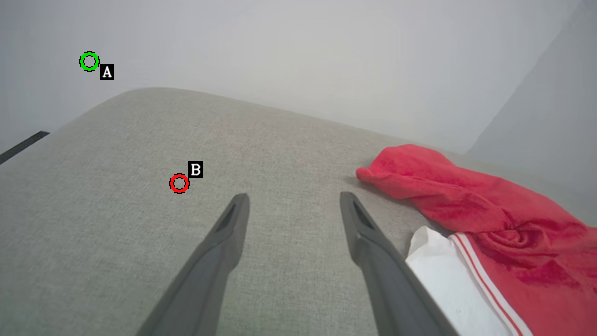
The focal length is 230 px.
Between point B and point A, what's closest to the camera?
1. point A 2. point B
2
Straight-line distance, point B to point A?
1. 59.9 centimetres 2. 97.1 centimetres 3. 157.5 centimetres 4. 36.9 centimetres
1
